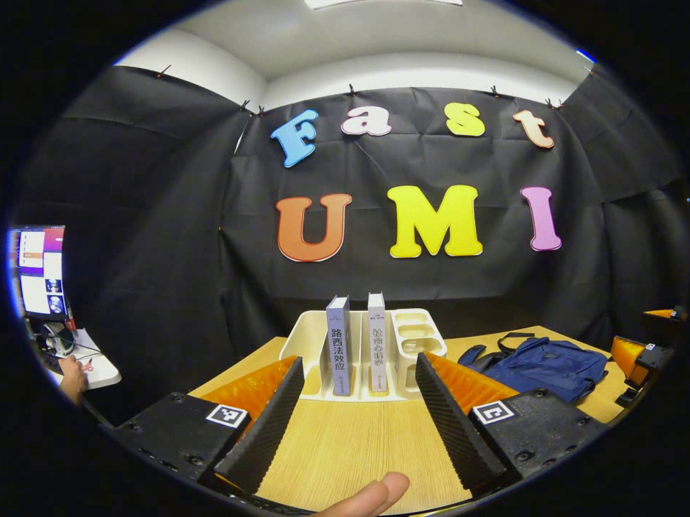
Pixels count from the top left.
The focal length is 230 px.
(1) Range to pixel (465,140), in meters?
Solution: 0.751 m
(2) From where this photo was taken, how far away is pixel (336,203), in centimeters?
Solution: 85.2 cm
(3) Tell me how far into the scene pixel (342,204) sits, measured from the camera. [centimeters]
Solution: 84.9 cm
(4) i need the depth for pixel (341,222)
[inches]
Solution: 33.3 in
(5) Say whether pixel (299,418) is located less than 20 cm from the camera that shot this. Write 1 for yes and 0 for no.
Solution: 0
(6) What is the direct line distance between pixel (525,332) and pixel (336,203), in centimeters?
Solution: 94.2 cm
